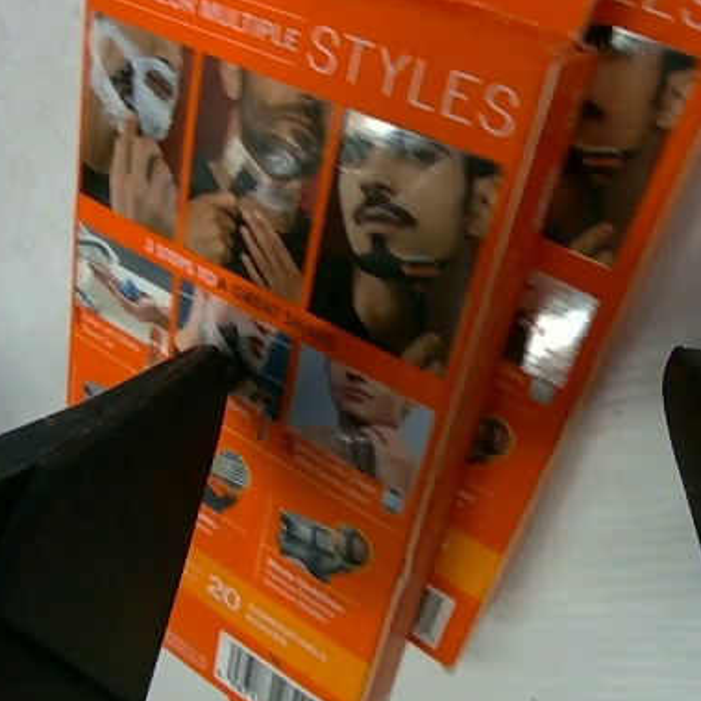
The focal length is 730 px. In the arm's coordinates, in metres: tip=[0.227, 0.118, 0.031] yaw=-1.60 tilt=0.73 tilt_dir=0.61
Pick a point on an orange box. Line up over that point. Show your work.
Orange box: pixel (335, 60)
Spot straight below the gripper: (431, 352)
Gap right in the image ~ -0.008 m
Gap up in the image ~ 0.058 m
Image right, in the arm's axes = (cos(yaw), sin(yaw)) = (cos(-1.60), sin(-1.60)) = (-0.029, -1.000)
Image up, in the arm's axes = (-sin(yaw), cos(yaw)) = (1.000, -0.029)
Move = gap right * image right + gap up * image up = -0.008 * (-0.029, -1.000) + 0.058 * (1.000, -0.029) = (0.058, 0.006) m
New position = tip + move = (0.227, 0.118) + (0.058, 0.006) = (0.285, 0.124) m
Length of the move = sqrt(0.058**2 + 0.006**2) = 0.058 m
Already lined up (within 0.02 m)? 0.058 >= 0.02, so no
